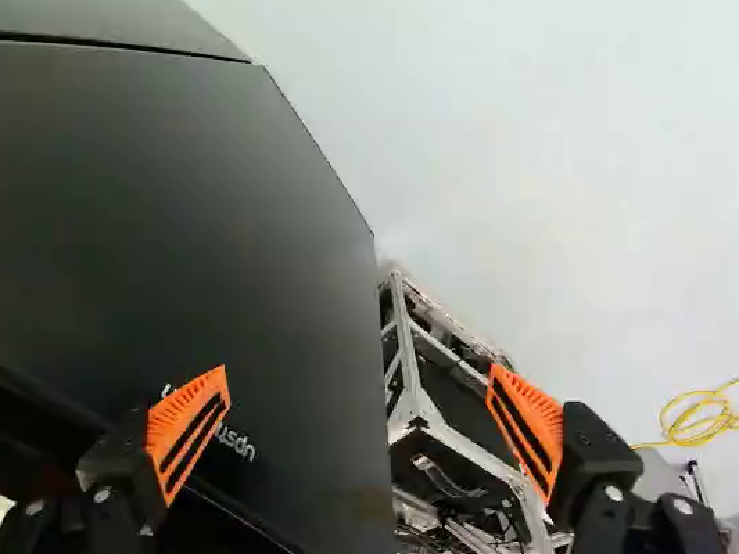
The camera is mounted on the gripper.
**Order the point at x=516, y=352 and the point at x=509, y=412 by distance to the camera: which is closest?**
That's the point at x=509, y=412.

**Between the point at x=716, y=122 and the point at x=664, y=441, what's the distance?**
Roughly 46.9 inches.

**For the log: distance between the point at x=107, y=215 and the point at x=516, y=352?**
approx 44.3 inches

**From this vantage point, how far off is the point at x=107, y=215?**
The camera is 7.5 inches from the point at x=107, y=215.

**Compare the depth of the point at x=716, y=122 and the point at x=137, y=57. Which is farther?**
It's the point at x=716, y=122.

